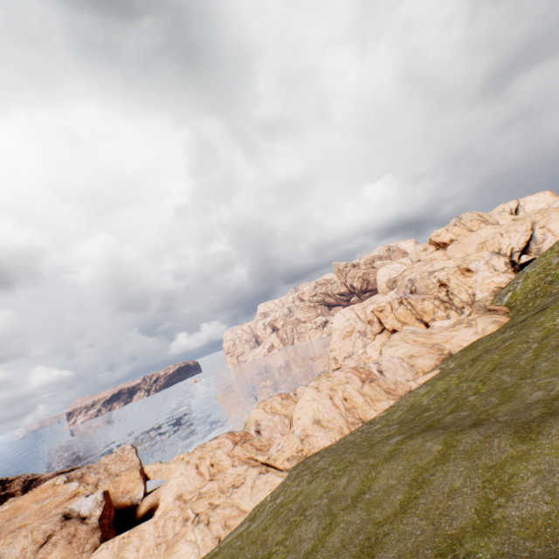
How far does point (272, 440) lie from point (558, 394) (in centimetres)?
2841

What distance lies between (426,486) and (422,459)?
6.39ft

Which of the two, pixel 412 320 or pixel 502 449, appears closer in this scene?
pixel 502 449

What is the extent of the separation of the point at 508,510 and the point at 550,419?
456 cm

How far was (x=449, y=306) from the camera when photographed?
5825cm

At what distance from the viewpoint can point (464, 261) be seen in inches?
2427

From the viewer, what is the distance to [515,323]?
29.1 m

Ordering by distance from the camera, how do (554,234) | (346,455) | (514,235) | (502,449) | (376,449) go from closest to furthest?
1. (502,449)
2. (376,449)
3. (346,455)
4. (554,234)
5. (514,235)

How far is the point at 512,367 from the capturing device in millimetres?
18859

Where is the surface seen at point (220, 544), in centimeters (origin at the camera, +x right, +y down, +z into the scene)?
(-378, 1700, 1792)

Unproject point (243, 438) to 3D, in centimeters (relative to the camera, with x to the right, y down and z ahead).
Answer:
(-431, 1886, 3325)

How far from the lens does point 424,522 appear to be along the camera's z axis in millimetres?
8680

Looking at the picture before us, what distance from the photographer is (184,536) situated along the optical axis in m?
19.2

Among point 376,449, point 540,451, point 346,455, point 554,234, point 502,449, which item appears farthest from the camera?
point 554,234

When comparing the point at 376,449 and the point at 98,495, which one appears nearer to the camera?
the point at 376,449

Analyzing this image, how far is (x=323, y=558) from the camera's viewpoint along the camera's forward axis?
10.0 metres

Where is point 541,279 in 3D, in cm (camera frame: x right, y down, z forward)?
(3875, -6, 4141)

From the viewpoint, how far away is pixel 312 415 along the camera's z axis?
93.4ft

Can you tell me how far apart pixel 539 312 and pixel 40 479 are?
116 meters

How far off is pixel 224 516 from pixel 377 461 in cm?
1296

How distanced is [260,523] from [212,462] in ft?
47.4

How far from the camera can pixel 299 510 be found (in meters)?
15.1

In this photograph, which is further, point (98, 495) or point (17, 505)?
point (17, 505)
